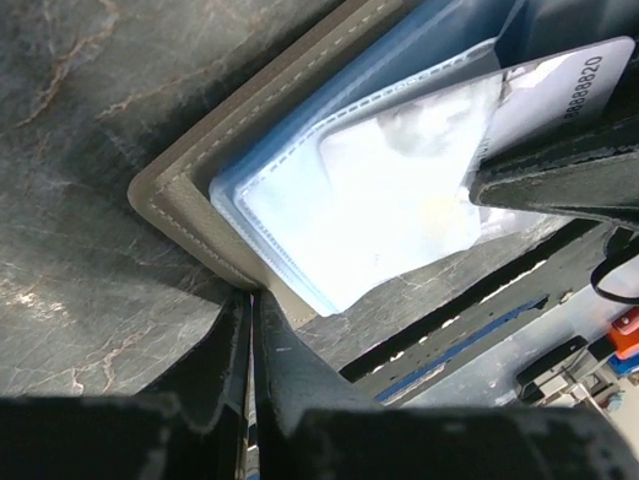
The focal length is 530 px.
est. distance the spot at pixel (157, 219) to the credit card at pixel (546, 89):
0.08 metres
depth gap the spot at pixel (477, 185) vs the spot at pixel (157, 219):
0.02 metres
sensor-to-credit card at pixel (546, 89) distance:
0.10 metres
lens-to-spot at pixel (173, 275) distance:
0.12 metres
the spot at pixel (218, 0) range from camera:
0.08 metres
viewer distance to the spot at pixel (324, 253):
0.13 metres
